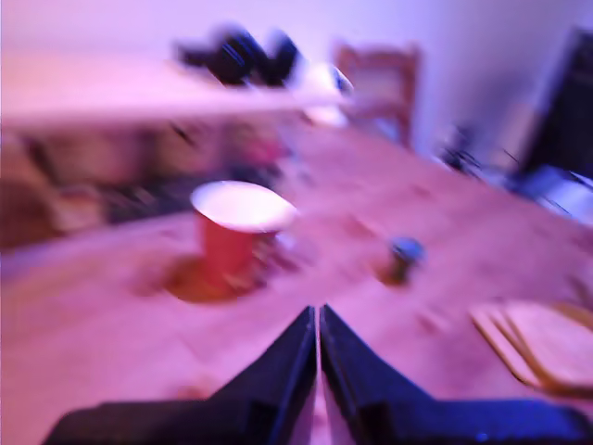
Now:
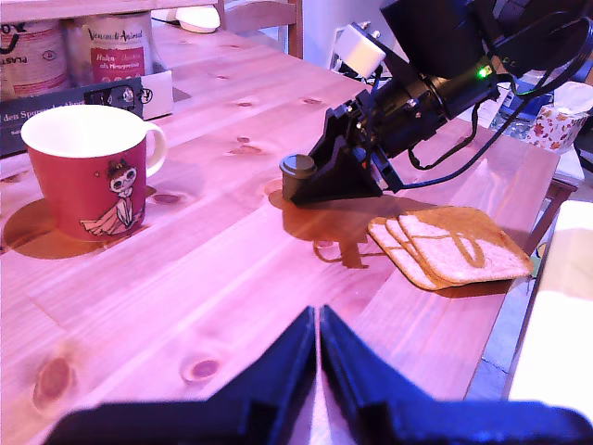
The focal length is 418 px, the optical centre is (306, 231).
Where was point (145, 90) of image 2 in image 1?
[279, 171]
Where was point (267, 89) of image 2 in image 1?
[378, 175]
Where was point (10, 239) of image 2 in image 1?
[167, 284]
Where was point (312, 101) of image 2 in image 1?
[420, 188]
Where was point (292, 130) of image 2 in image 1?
[400, 213]
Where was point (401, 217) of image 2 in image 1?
[507, 307]
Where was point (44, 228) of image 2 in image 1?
[192, 277]
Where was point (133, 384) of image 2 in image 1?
hidden
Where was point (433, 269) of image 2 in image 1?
[536, 362]
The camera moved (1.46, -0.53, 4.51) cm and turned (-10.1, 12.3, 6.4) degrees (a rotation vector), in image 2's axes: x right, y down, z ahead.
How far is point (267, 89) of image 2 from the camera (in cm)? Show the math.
Same point in image 1: (378, 175)
Lens distortion: small
Corrected for the turn = (378, 175) rotated by (10.1, -12.3, -6.4) degrees = (278, 95)
Shift in x = 278 - 267 = 11 px
Pixels from centre = 278 - 306 = -28 px
Depth = (focal length · move right - pixels from centre · move ahead) / shift = (418 · 1.46 - (-28) · 4.51) / 11 = (610.28 - (-126.28)) / 11 = 736.56 / 11 = 67.0 cm
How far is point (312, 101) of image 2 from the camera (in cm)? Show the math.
Same point in image 1: (420, 188)
Lens distortion: small
Corrected for the turn = (420, 188) rotated by (10.1, -12.3, -6.4) degrees = (320, 106)
Shift in x = 320 - 312 = 8 px, too small to triangulate
Estimated depth ≈ 65.5 cm
